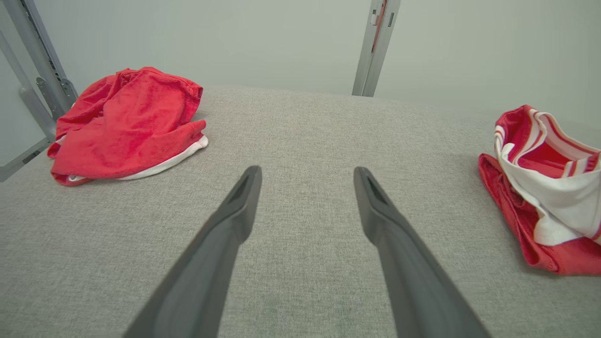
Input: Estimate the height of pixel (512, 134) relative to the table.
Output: 5 cm.
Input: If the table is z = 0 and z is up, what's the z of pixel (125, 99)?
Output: 3 cm.
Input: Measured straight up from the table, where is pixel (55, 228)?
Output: 0 cm.
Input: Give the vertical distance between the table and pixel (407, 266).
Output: 12 cm.
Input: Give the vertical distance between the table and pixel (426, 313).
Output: 12 cm.
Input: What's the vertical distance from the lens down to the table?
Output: 18 cm.
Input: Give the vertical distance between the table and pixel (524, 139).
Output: 5 cm.
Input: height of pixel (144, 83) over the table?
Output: 5 cm.
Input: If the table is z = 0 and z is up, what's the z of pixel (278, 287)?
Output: 0 cm.
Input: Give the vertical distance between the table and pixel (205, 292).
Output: 12 cm.
